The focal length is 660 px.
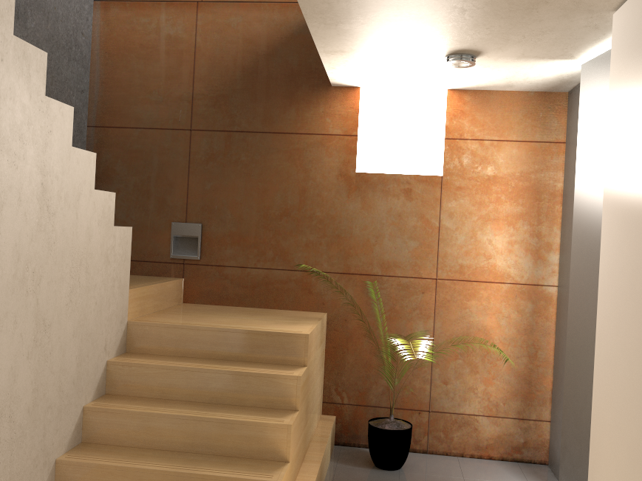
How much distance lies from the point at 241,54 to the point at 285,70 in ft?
1.13

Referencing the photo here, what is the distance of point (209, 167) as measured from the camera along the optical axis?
15.4 ft

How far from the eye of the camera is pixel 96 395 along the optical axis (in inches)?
134

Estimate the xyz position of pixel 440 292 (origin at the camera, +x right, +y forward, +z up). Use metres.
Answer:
(0.83, 4.54, -0.36)

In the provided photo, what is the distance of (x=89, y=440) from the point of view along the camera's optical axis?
10.6ft

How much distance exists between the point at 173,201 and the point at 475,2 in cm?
268

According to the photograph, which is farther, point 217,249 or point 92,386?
point 217,249

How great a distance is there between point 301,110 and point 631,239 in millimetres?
2658

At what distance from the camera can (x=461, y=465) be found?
436 centimetres

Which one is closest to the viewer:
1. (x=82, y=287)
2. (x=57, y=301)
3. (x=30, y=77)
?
(x=30, y=77)

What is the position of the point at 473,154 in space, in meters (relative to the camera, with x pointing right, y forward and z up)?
(1.05, 4.50, 0.59)

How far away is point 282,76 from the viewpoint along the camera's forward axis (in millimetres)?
4644

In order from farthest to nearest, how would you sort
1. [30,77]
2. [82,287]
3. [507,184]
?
[507,184] → [82,287] → [30,77]

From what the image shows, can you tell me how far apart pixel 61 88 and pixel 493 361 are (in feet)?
11.4

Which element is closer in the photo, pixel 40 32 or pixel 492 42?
pixel 492 42

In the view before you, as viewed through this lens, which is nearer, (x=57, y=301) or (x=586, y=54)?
(x=57, y=301)

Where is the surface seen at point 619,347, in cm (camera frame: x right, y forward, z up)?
(117, 258, -42)

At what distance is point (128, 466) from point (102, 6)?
3382mm

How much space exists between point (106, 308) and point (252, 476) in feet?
3.91

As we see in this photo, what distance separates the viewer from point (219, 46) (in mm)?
4691

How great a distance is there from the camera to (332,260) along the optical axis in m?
4.61

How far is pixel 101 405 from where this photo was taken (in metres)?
3.28

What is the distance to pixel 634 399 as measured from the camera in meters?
2.40
